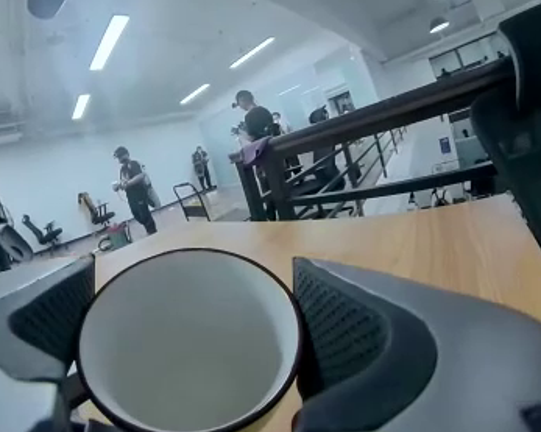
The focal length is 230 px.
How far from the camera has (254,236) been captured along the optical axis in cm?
76.2

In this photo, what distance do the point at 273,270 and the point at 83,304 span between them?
1.575 ft

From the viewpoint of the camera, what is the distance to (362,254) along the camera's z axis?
1.623 feet

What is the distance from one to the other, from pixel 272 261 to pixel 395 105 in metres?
0.509

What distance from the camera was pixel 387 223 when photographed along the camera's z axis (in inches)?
22.68

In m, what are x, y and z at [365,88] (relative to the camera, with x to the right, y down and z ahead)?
(1.990, -2.321, 4.250)

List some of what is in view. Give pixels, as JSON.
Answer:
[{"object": "cup", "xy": [189, 345]}]

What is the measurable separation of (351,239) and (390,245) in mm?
96

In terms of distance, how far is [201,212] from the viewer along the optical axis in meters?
2.662

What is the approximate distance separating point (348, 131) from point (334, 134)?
45 millimetres

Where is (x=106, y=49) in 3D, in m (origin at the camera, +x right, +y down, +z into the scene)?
(-2.012, -2.093, 1.995)

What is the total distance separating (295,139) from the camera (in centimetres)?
79.1

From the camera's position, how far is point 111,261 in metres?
0.788

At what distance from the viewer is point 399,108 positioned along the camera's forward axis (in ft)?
1.924

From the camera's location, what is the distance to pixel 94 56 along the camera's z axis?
6.639ft
